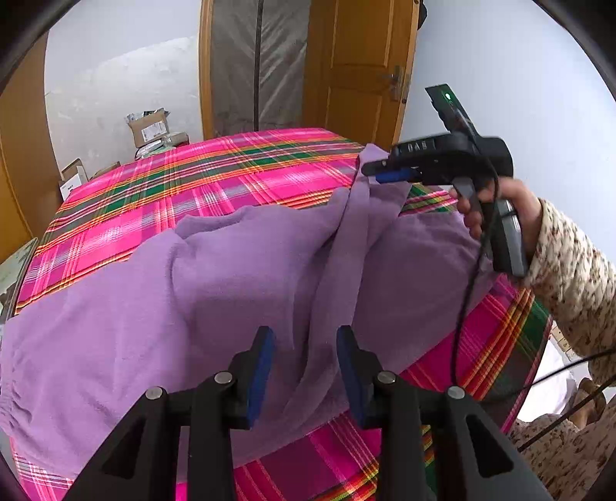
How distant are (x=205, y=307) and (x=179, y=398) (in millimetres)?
86

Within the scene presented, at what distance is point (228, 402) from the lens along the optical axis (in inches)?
2.60

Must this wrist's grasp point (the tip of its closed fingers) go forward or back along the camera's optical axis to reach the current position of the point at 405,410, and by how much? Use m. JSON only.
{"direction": "back", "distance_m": 0.074}

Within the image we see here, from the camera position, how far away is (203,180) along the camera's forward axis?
1.110 ft

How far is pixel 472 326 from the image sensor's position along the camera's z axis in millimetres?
180

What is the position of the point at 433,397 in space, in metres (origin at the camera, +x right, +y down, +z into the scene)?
(0.044, 0.044, 0.064)

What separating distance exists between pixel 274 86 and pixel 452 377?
6.405ft

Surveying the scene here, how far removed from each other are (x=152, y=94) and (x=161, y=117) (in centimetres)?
19.8

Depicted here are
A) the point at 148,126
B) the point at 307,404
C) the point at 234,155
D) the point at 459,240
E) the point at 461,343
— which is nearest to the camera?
the point at 307,404

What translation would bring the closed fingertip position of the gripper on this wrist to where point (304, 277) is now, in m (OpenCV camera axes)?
(-0.001, -0.029, 0.044)

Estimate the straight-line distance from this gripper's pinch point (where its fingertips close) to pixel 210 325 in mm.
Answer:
63

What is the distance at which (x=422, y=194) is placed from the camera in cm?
35.9

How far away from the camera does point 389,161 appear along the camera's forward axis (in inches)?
8.69

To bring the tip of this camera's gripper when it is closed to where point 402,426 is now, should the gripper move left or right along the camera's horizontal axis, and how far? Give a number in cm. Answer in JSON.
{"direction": "right", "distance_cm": 2.7}

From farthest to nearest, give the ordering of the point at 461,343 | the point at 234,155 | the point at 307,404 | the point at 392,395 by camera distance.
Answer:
the point at 234,155 → the point at 461,343 → the point at 307,404 → the point at 392,395

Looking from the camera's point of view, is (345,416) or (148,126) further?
(148,126)

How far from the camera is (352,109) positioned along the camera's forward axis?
1117mm

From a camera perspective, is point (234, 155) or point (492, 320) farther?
point (234, 155)

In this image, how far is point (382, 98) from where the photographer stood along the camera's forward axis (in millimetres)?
879

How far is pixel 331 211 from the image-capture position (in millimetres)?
226

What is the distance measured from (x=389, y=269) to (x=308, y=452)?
0.169 metres

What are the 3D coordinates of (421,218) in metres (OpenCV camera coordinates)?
(0.156, -0.069, 0.284)

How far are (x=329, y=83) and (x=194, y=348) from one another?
1.671 metres

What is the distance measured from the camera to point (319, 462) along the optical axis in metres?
0.107

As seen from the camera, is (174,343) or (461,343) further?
(461,343)

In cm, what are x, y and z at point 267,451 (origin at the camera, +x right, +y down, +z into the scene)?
(-2.3, 10.8, 10.9)

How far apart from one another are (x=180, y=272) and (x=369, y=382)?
5.69 inches
